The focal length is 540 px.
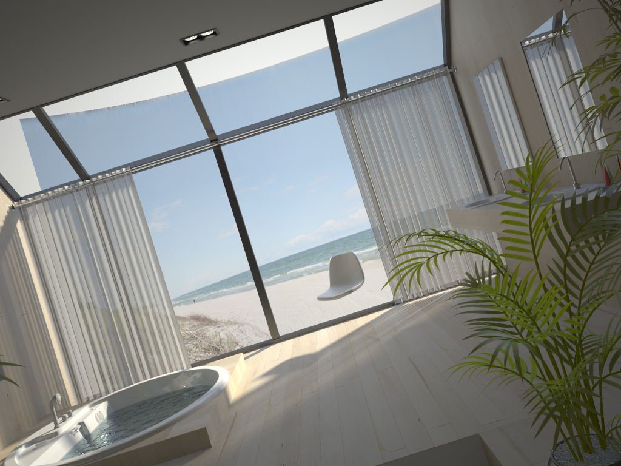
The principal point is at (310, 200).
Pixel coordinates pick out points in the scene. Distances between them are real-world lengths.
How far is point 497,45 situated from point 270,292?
12.3m

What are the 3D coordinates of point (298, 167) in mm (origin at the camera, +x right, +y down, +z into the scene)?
(-345, -963, 15678)

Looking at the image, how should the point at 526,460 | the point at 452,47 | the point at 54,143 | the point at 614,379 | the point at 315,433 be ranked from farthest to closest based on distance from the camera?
the point at 54,143 > the point at 452,47 > the point at 315,433 > the point at 614,379 > the point at 526,460

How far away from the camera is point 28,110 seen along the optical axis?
473 cm

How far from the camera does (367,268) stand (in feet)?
51.0

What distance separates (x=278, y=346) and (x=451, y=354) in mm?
2130

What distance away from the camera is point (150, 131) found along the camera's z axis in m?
15.1

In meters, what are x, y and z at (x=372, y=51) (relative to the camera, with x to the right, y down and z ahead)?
(1.76, -4.27, 15.34)

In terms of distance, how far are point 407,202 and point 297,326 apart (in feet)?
36.0

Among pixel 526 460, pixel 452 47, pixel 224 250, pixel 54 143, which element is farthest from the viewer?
pixel 224 250

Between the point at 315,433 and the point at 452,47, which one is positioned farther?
the point at 452,47

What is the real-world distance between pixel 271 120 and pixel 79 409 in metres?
3.11

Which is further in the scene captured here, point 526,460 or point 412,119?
point 412,119

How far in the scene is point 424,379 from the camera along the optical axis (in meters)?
3.18

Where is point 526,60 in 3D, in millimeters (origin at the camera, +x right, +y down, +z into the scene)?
(1525, -993, 3798)

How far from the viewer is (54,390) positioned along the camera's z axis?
5.02m

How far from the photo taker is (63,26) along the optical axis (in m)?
3.44

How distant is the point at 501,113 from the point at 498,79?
0.30m

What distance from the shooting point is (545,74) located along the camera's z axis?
11.8ft

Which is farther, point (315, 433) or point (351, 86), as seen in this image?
point (351, 86)

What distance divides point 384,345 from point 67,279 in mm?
3172

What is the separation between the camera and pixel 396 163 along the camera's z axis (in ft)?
17.3

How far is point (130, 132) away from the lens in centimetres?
1495
